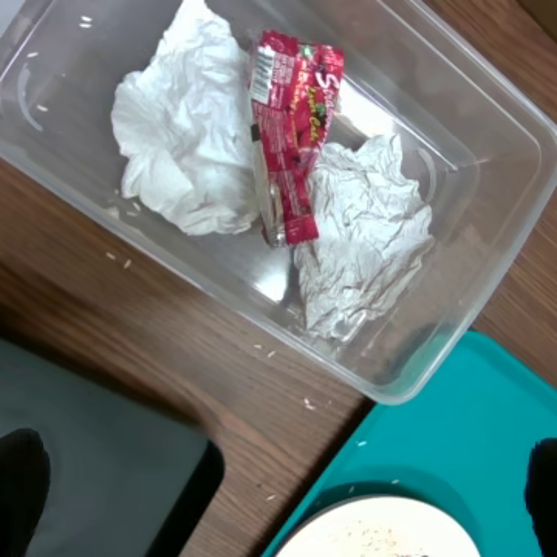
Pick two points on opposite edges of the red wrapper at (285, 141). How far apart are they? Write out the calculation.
Real span ≈ 13.2 cm
Edges: (270, 241), (301, 42)
Apparent span = √((301 - 270)² + (241 - 42)²) = 201 px
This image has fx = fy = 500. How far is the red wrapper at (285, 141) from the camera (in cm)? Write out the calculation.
Depth = focal length × real span / apparent span = 500 × 13.2 / 201 = 32.8 cm
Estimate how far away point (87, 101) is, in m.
0.328
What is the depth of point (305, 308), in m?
0.346
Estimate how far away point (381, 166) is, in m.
0.352
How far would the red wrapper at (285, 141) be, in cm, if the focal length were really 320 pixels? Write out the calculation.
Depth = focal length × real span / apparent span = 320 × 13.2 / 201 = 21.0 cm
